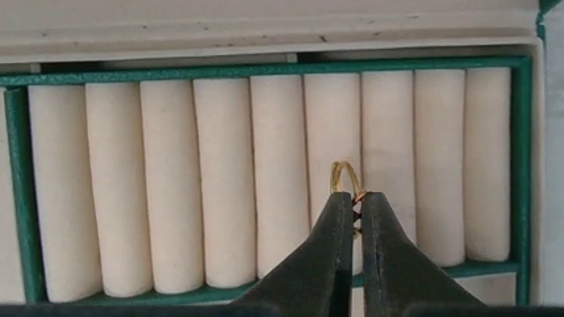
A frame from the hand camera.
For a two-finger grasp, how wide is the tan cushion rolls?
1.5 cm
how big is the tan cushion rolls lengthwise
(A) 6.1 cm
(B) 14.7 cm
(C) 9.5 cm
A
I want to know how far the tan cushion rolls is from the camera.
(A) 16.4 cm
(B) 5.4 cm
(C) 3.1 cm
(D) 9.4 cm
A
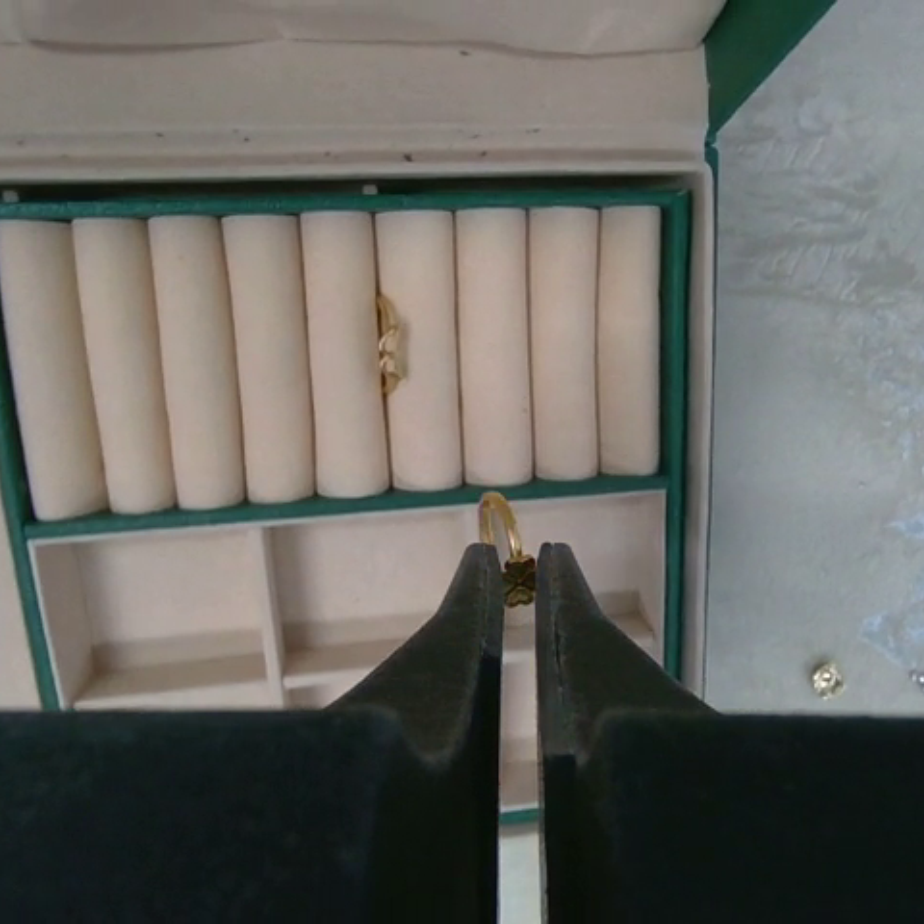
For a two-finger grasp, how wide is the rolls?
1.5 cm
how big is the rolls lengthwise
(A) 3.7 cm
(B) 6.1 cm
B
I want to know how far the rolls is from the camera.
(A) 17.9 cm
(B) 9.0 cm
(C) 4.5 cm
A
